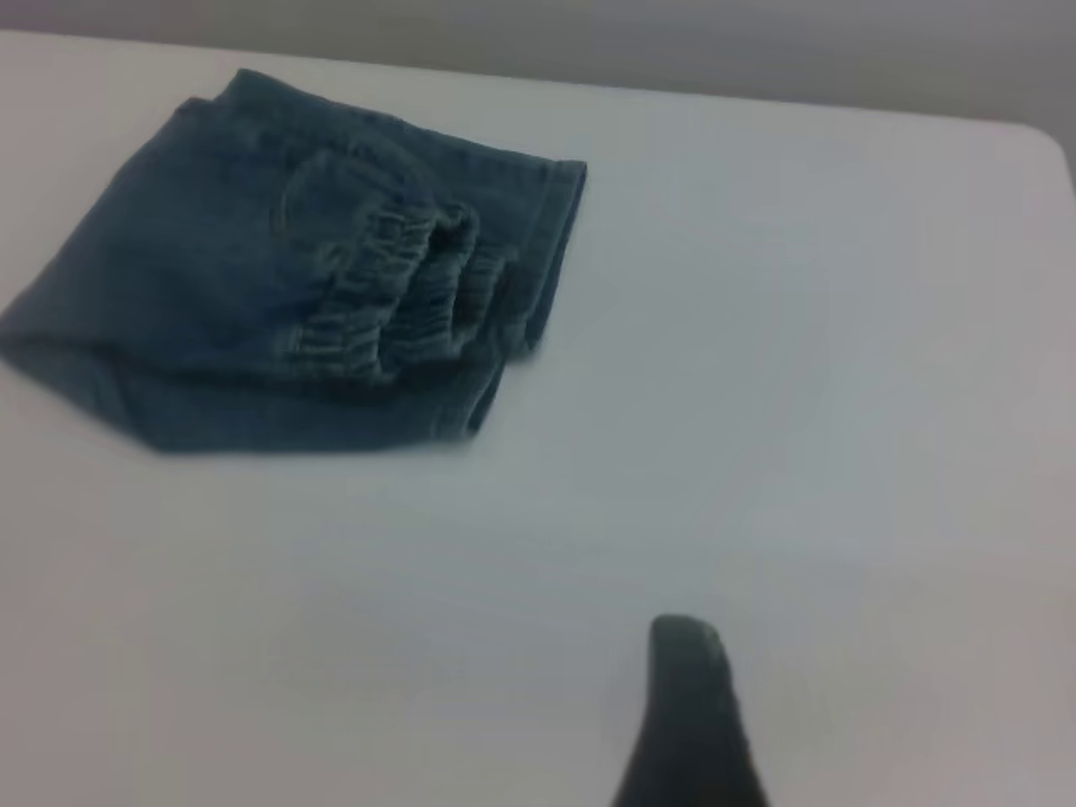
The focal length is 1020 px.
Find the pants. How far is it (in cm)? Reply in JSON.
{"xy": [221, 251], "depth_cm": 57.7}
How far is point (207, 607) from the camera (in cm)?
48.7
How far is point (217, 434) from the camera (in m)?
0.540
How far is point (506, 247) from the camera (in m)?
0.601
